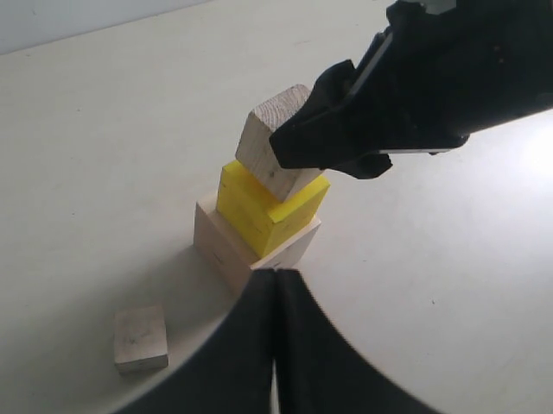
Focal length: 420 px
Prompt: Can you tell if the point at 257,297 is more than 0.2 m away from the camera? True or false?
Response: false

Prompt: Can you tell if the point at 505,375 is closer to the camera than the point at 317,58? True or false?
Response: true

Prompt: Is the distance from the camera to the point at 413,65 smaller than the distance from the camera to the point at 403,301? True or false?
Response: true

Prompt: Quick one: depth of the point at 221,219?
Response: 0.357 m

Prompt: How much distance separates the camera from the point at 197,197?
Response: 0.460 m

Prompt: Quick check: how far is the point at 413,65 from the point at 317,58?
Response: 0.472 m

